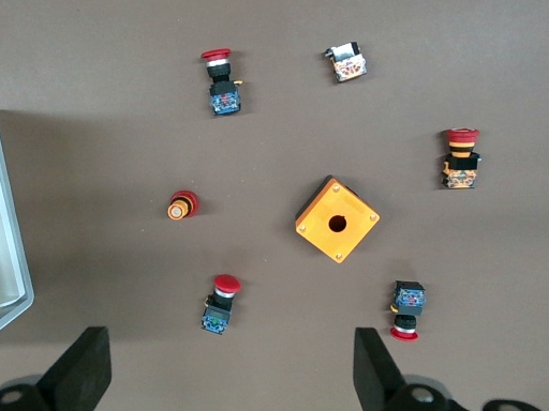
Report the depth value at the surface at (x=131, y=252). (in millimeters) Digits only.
589

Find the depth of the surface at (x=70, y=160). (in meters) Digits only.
0.559

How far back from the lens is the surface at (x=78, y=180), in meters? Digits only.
0.565

